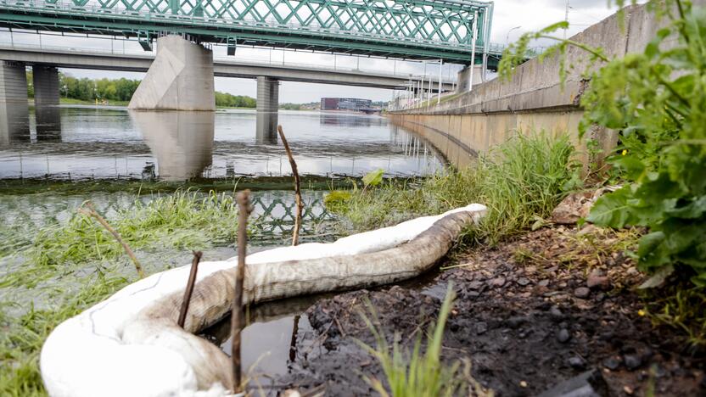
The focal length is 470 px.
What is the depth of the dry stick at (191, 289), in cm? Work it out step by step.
Edge pixels: (198, 250), (180, 327)
Actual size ~ 39.1 cm
Size in pixels = sqrt((198 - 180)**2 + (327 - 250)**2) = 79 px
Depth = focal length * actual size / size in pixels = 470 * 39.1 / 79 = 232.6 cm
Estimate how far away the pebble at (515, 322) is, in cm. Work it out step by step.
Edge pixels: (506, 322), (526, 322)
Actual size ~ 11.8 cm
Size in pixels = 526 - 506 = 20 px
Depth = focal length * actual size / size in pixels = 470 * 11.8 / 20 = 277.3 cm
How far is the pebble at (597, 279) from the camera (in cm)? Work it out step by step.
Edge pixels: (586, 280), (609, 280)
Actual size ~ 14.2 cm
Size in pixels = 609 - 586 = 23 px
Depth = focal length * actual size / size in pixels = 470 * 14.2 / 23 = 290.2 cm
